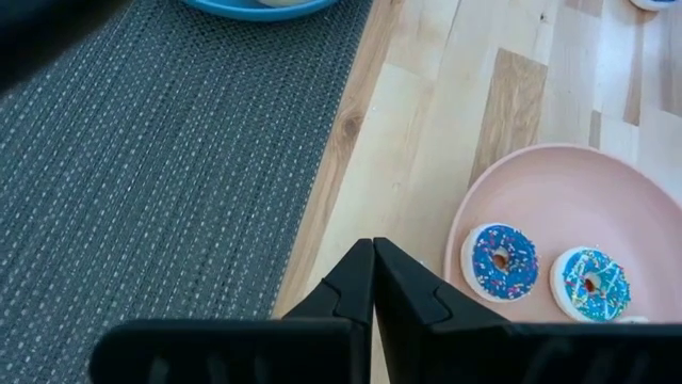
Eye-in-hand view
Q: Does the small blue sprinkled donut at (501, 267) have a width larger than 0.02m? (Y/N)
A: Y
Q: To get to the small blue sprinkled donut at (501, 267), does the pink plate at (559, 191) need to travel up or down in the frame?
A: down
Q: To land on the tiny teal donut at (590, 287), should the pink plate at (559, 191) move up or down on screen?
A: down
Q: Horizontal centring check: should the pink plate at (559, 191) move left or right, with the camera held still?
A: left
